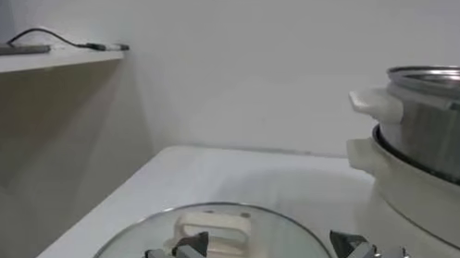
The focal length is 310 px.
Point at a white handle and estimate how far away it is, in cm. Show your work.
Position in the image: (374, 103)
Edges: (352, 106), (402, 106)
Apparent size = 402 - 352 = 50 px
Actual size ≈ 4.5 cm
Depth = focal length × actual size / apparent size = 310 × 4.5 / 50 = 27.9 cm
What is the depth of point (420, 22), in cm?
56.6
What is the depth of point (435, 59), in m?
0.58
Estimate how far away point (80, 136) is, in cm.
75.8
